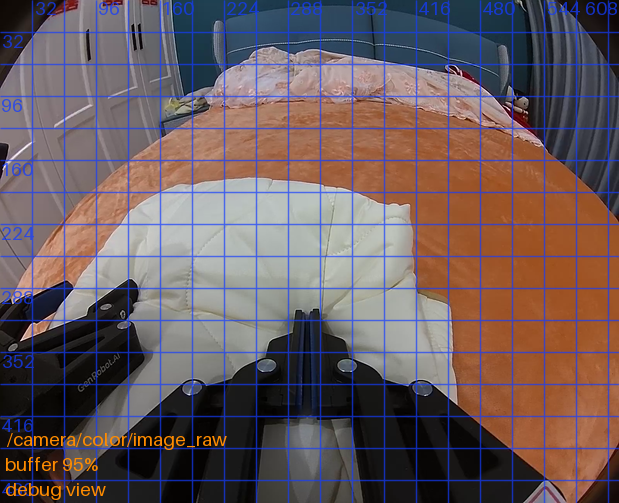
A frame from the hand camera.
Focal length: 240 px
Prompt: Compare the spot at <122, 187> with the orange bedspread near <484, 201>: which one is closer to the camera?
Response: The orange bedspread near <484, 201>.

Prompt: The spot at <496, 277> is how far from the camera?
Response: 7.2 inches.

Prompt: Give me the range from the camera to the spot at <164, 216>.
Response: 6.4 inches.

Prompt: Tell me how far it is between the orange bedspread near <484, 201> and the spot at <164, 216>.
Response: 15.3 inches.

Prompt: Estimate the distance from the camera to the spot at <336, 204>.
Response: 5.4 inches.

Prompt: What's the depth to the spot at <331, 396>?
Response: 2.6 inches.

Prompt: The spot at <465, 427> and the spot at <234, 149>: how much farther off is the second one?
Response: 15.7 inches.

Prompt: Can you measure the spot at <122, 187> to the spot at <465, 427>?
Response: 23.3 inches.

